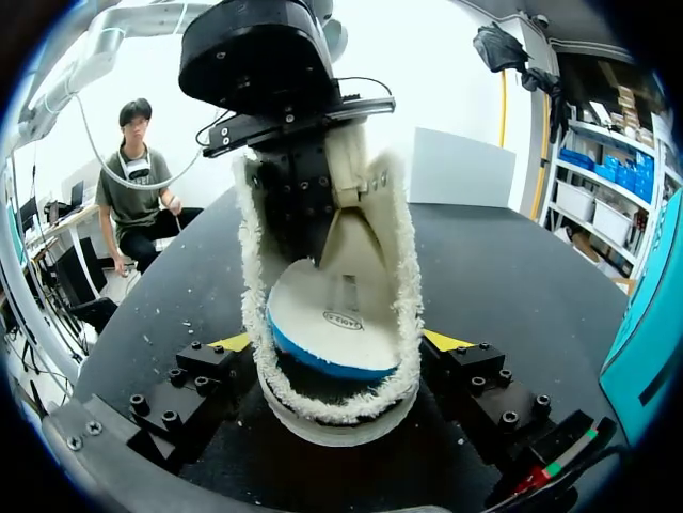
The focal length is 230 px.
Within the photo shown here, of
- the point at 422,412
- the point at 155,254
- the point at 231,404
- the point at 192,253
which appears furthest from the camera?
the point at 155,254

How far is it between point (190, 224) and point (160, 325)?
22.9cm

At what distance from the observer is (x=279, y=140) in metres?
0.121

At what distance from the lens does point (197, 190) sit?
1380mm

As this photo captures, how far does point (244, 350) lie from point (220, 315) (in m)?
0.076

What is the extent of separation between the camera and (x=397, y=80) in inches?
47.71

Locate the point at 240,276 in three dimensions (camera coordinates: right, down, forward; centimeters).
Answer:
(-9.1, 2.0, 18.6)

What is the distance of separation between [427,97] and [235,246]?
5.646 feet

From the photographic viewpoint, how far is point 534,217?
1.444 metres

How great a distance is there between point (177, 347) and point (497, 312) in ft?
0.782

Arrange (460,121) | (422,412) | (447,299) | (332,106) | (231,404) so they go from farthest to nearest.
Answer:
(460,121) > (447,299) > (332,106) > (422,412) > (231,404)

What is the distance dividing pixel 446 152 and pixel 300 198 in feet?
1.131

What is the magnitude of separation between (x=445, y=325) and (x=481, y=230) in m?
0.227

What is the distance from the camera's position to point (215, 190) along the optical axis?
1411 millimetres

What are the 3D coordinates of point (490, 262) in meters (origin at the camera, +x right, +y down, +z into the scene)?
(0.166, 0.010, 0.215)

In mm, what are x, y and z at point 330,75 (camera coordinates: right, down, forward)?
(-7, -102, 99)

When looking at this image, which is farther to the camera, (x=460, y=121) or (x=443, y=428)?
(x=460, y=121)

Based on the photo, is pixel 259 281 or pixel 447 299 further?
pixel 447 299

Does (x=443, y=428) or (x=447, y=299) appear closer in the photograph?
(x=443, y=428)

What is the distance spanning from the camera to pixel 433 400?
9.2 centimetres

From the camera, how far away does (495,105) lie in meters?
1.317

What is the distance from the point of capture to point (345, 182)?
0.128m

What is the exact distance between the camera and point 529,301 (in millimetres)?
153
